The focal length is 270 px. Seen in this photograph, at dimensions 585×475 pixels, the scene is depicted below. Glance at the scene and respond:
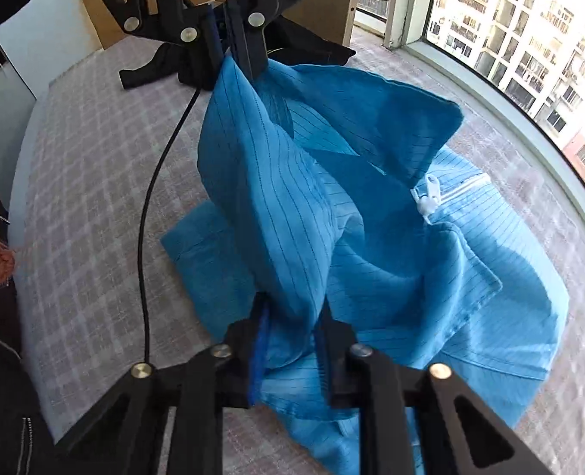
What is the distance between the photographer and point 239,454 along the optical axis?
6.97 inches

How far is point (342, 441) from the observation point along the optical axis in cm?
16.0

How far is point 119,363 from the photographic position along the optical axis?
0.692ft

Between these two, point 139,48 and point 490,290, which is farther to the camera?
point 139,48

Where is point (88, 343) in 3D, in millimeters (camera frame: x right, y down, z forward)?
(-232, 122, 218)

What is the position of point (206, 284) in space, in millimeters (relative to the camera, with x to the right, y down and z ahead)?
(-76, 42, 225)

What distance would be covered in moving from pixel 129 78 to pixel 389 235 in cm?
53.7

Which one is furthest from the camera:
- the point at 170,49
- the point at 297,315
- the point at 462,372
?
the point at 170,49

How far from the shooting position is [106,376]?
0.20 metres

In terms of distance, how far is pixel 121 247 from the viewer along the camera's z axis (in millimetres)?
260

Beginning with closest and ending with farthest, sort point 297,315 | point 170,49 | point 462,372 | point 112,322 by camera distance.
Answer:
point 297,315 → point 462,372 → point 112,322 → point 170,49

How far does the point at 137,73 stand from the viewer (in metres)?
0.38

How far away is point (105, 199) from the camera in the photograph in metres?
0.29

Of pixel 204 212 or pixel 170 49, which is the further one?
pixel 170 49

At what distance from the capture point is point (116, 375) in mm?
206

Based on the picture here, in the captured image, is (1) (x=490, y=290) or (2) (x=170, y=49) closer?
(1) (x=490, y=290)

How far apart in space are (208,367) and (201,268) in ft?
0.56

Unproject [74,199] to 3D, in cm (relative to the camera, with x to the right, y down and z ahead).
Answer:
(-32.7, -5.5, 29.6)

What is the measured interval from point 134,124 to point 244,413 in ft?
1.38

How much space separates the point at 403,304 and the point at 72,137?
1.948 ft

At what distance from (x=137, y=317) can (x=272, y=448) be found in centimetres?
18.1

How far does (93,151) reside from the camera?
330 mm

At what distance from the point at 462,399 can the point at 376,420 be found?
0.03 metres
